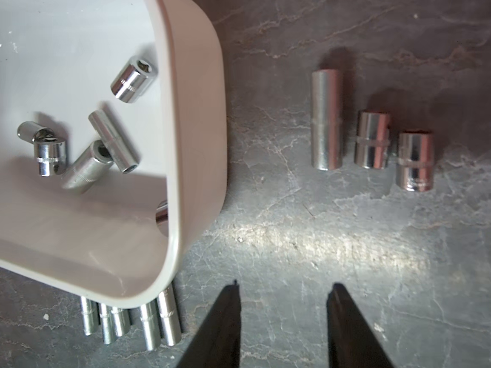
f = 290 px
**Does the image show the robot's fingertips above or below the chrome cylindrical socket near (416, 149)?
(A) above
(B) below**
B

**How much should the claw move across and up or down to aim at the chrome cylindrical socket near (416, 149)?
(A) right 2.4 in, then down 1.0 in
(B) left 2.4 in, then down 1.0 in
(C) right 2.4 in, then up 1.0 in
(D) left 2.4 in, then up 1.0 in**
C

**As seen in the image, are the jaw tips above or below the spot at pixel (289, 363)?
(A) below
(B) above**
B

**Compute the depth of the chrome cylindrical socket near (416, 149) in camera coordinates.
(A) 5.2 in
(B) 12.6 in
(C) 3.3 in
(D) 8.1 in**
A

